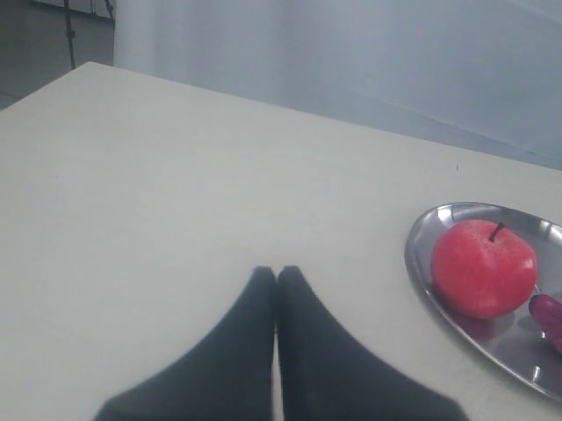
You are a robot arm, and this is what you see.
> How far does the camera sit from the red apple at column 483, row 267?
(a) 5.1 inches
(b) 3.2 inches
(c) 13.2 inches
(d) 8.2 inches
c
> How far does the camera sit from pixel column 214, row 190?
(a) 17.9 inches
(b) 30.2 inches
a
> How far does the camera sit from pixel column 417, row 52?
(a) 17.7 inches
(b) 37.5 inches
b
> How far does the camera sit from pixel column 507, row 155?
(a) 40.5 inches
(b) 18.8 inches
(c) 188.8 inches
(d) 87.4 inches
a
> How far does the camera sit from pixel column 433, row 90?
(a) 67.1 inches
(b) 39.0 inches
b
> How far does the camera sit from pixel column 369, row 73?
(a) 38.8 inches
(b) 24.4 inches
a
